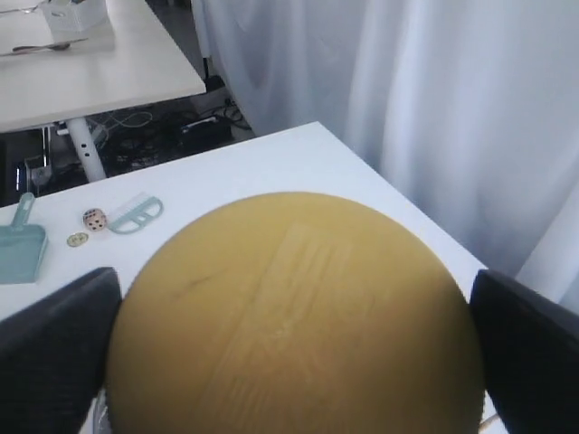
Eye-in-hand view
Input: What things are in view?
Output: In view are a large yellow-brown rounded object, dark gripper parts, white tables, a teal dustpan-like item, a pale teal item with a slot, two small round brown items, a white curtain and some dark cables.
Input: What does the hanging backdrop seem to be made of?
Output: It seems to be made of fabric.
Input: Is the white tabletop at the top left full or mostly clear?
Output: The visible part is mostly clear, with just a few items on it.
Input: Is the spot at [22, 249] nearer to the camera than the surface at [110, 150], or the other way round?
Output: the spot at [22, 249]
